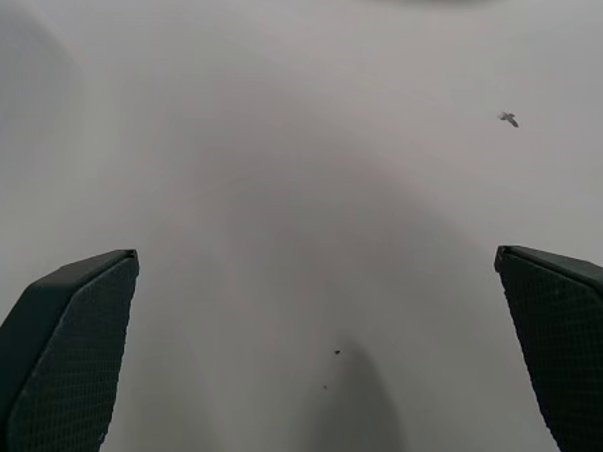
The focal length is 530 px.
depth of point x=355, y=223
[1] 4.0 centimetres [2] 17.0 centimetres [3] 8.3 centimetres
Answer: 2
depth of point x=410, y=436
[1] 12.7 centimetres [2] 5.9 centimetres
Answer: 1
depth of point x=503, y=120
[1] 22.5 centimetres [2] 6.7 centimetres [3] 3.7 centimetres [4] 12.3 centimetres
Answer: 1
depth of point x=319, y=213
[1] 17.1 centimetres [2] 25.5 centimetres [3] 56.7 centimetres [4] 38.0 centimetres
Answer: 1
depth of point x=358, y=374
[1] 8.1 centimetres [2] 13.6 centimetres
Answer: 2
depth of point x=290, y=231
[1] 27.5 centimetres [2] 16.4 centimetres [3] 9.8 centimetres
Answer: 2
